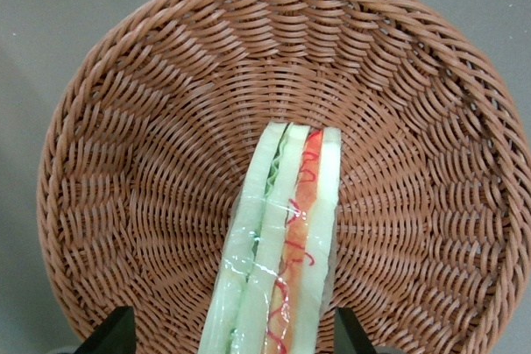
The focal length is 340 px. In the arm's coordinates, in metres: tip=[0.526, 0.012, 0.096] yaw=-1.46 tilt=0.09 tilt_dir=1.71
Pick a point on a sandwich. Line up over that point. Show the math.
Sandwich: at (273, 269)
Where the gripper would land: (237, 312)
Gap right in the picture ≈ 0.018 m
Gap up in the picture ≈ 0.023 m
Picture right, in the arm's axes = (cos(yaw), sin(yaw)) = (cos(-1.46), sin(-1.46)) = (0.111, -0.994)
Picture up, in the arm's axes = (-sin(yaw), cos(yaw)) = (0.994, 0.111)
Move = gap right × picture right + gap up × picture up = 0.018 × (0.111, -0.994) + 0.023 × (0.994, 0.111) = (0.025, -0.015) m
New position = tip + move = (0.526, 0.012) + (0.025, -0.015) = (0.551, -0.003) m
Distance to move = √(0.025² + (-0.015)²) = 0.029 m
Lined up before moving (within 0.02 m)? 0.029 ≥ 0.02, so no
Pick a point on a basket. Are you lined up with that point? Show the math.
Basket: at (138, 190)
Where the gripper would land: (237, 312)
Gap right in the picture ≈ -0.085 m
Gap up in the picture ≈ 0.049 m
Picture right, in the arm's axes = (cos(yaw), sin(yaw)) = (cos(-1.46), sin(-1.46)) = (0.111, -0.994)
Picture up, in the arm's axes = (-sin(yaw), cos(yaw)) = (0.994, 0.111)
Move = gap right × picture right + gap up × picture up = -0.085 × (0.111, -0.994) + 0.049 × (0.994, 0.111) = (0.039, 0.090) m
New position = tip + move = (0.526, 0.012) + (0.039, 0.090) = (0.565, 0.102) m
Distance to move = √(0.039² + 0.090²) = 0.098 m
Lined up (within 0.02 m)? 0.098 ≥ 0.02, so no
